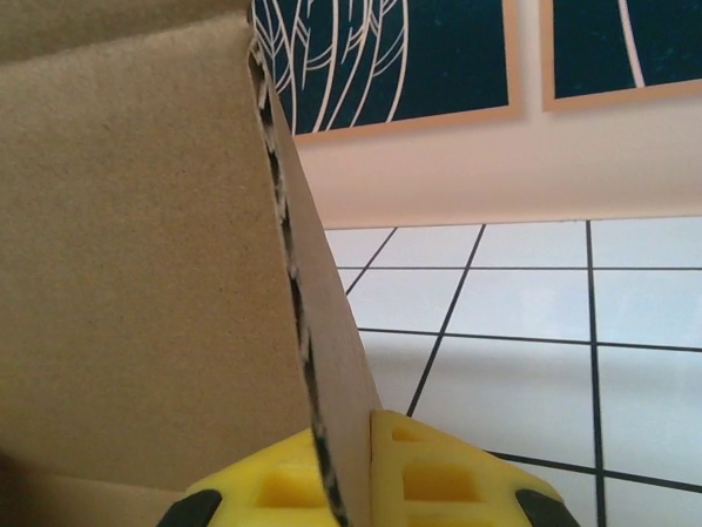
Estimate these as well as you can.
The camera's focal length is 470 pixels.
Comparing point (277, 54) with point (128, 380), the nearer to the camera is point (128, 380).
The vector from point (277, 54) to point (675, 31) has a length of 39.5 centimetres.
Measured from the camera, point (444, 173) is 52.7 centimetres away.
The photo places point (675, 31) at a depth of 39.1 centimetres.
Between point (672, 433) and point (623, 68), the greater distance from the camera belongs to point (623, 68).
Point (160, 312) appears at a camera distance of 12.0 centimetres.
